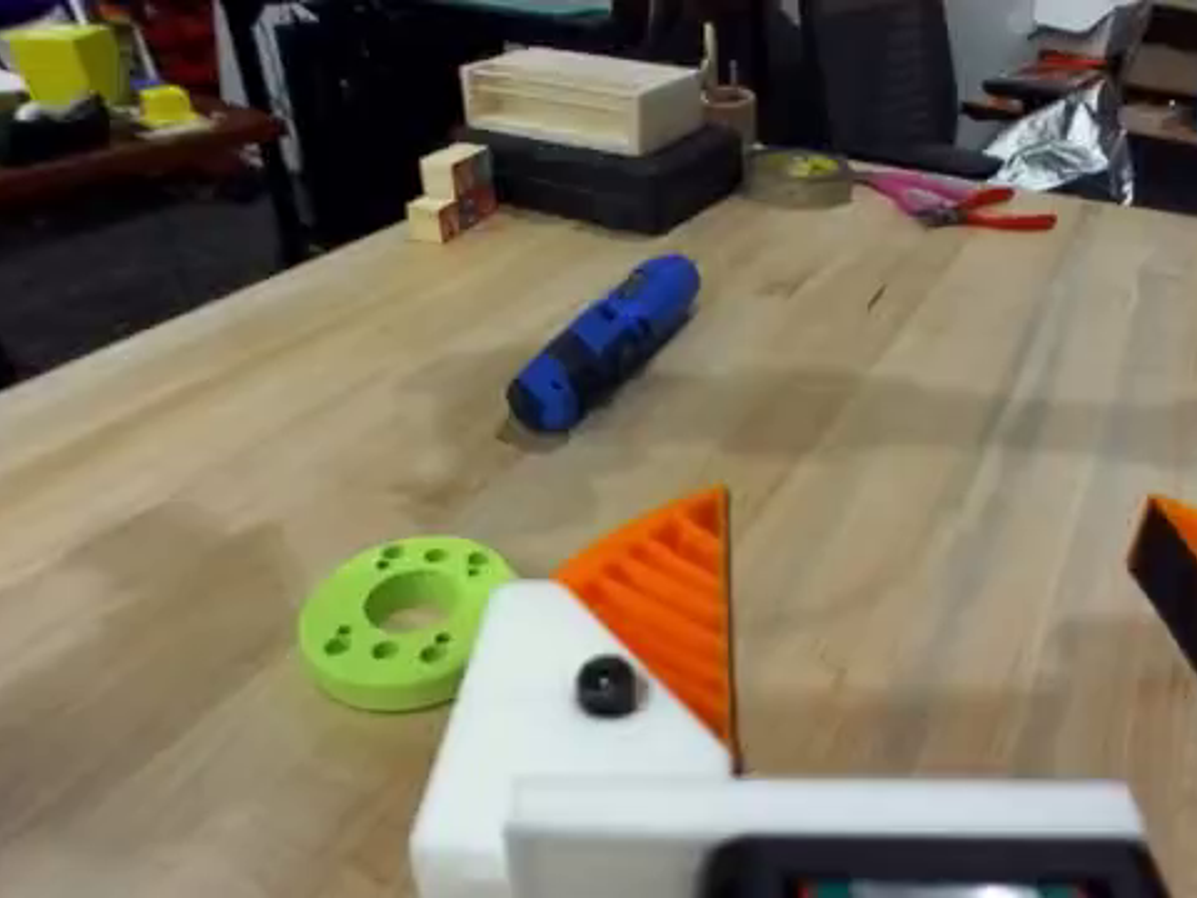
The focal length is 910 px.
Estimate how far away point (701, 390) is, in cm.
56.8
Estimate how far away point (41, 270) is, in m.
2.698
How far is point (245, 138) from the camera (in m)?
1.408
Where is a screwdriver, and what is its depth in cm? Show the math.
Location: (599, 342)
Edge pixels: (580, 312), (632, 372)
Size in the image = √((632 − 580)² + (372 − 312)²) = 79 px
True size ≈ 5.0 cm
Depth = focal length × true size / size in the image = 910 × 5.0 / 79 = 57.6 cm
